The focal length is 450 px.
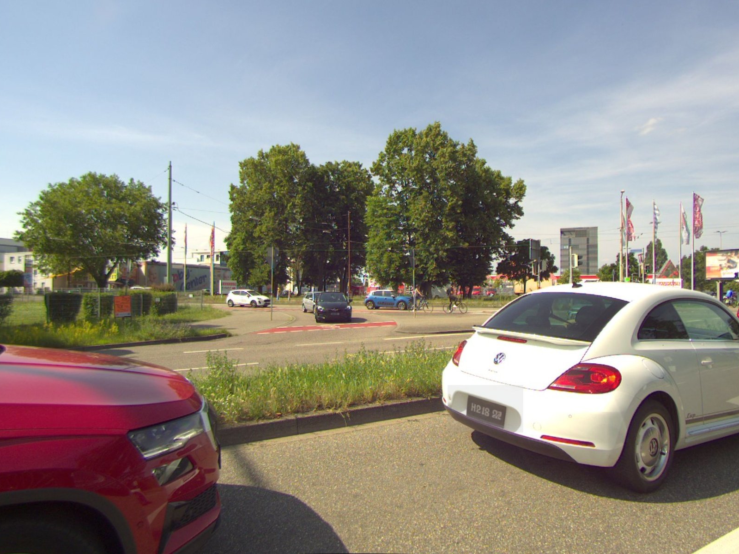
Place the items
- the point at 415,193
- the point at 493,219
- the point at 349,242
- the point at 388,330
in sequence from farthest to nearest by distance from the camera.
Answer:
the point at 349,242 > the point at 493,219 > the point at 415,193 > the point at 388,330

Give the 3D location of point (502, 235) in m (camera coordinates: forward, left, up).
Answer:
(61.98, -17.92, 5.39)

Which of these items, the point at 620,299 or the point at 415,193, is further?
the point at 415,193

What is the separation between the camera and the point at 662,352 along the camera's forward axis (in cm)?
363

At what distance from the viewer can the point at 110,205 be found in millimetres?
77473

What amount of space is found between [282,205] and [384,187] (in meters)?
15.8

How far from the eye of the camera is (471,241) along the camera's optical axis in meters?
66.2

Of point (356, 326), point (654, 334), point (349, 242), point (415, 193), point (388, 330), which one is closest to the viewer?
point (654, 334)

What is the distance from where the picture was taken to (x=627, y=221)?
5417 centimetres

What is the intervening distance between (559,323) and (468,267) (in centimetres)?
5950

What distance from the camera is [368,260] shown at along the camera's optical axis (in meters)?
60.0

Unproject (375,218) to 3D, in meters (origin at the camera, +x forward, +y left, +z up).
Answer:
(63.22, -0.81, 7.80)

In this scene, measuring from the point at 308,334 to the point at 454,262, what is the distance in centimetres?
4780

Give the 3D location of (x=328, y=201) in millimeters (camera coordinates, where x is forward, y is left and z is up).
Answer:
(67899, 6139, 10909)

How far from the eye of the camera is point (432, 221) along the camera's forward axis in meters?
57.3

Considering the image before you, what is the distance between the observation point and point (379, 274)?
59065mm

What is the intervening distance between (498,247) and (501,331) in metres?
63.1

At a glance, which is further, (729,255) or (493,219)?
(493,219)

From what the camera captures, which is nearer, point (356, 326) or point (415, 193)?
point (356, 326)

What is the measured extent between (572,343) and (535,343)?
0.27 m

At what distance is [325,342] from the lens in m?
12.1

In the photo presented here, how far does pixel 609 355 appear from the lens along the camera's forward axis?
337cm

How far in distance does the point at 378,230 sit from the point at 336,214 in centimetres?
1166
